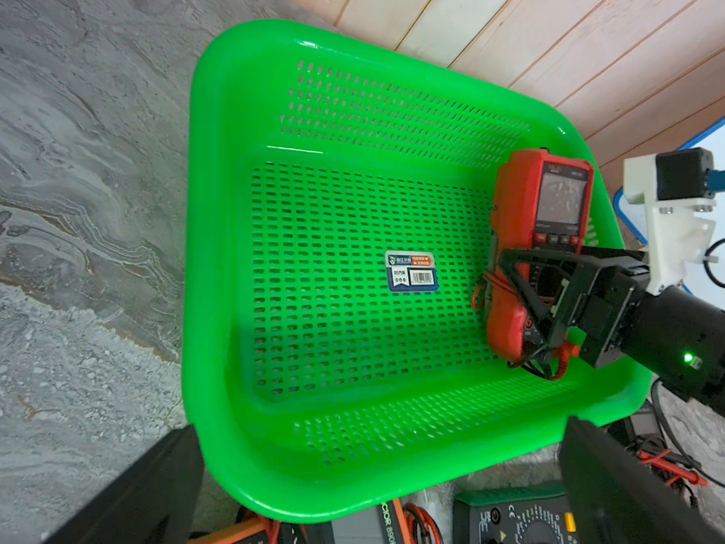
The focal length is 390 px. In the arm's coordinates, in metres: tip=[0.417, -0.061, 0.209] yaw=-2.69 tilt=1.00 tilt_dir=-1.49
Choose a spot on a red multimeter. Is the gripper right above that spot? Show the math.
Red multimeter: pixel (548, 208)
Spot straight below the gripper: (236, 422)
Gap right in the picture: about 0.208 m
Gap up in the picture: about 0.148 m
Picture right, in the arm's axes = (cos(yaw), sin(yaw)) = (cos(-2.69), sin(-2.69)) = (-0.900, -0.436)
Picture up, in the arm's axes = (-sin(yaw), cos(yaw)) = (0.436, -0.900)
Move = gap right * picture right + gap up * picture up = 0.208 * (-0.900, -0.436) + 0.148 * (0.436, -0.900) = (-0.123, -0.224) m
Target = tip + move = (0.417, -0.061) + (-0.123, -0.224) = (0.294, -0.285) m
Distance to move = sqrt((-0.123)^2 + (-0.224)^2) = 0.256 m
Lined up (within 0.02 m)? 0.256 >= 0.02, so no
